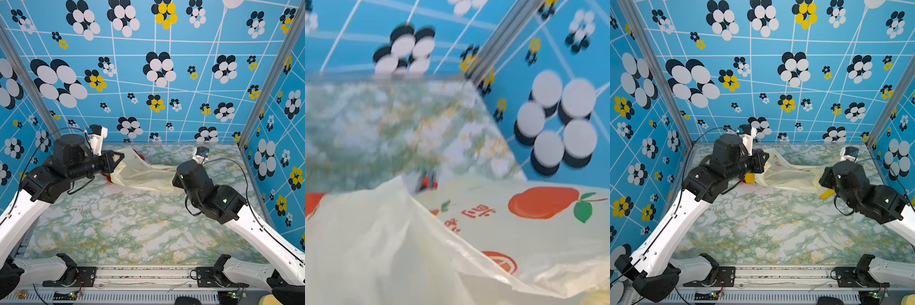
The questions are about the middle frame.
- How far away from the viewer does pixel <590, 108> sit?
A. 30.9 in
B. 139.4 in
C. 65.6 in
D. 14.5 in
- A
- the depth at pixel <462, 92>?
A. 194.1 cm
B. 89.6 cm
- B
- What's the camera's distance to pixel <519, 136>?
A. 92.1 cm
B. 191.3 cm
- A
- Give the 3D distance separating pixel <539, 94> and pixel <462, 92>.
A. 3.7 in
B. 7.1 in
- B
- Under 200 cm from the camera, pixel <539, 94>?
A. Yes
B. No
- A
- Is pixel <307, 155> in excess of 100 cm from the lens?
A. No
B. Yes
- A
